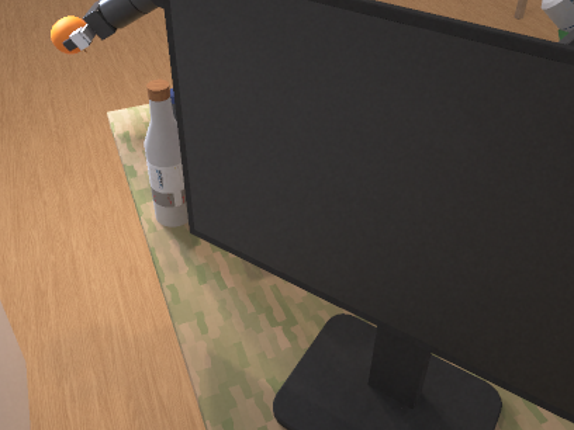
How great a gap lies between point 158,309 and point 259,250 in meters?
1.060

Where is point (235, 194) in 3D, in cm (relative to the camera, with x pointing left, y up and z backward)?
(5.4, 2.3, -61.3)

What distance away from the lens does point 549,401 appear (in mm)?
538

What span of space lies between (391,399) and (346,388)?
5.1 centimetres

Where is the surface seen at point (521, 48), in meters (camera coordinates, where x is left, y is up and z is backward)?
(-0.150, 0.107, -0.365)

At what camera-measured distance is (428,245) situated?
507mm

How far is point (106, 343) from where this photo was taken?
155.3cm

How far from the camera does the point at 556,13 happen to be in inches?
33.65

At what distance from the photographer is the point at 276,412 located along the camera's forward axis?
0.672 m

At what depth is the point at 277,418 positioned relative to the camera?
66.9 cm

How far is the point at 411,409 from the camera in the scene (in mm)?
677

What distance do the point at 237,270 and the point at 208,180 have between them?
0.790 feet

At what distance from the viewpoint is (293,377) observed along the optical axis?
2.310ft

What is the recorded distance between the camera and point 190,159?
0.621 metres

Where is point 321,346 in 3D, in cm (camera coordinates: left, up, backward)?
(-4.1, -15.7, -73.5)

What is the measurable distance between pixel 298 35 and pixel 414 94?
4.06 inches
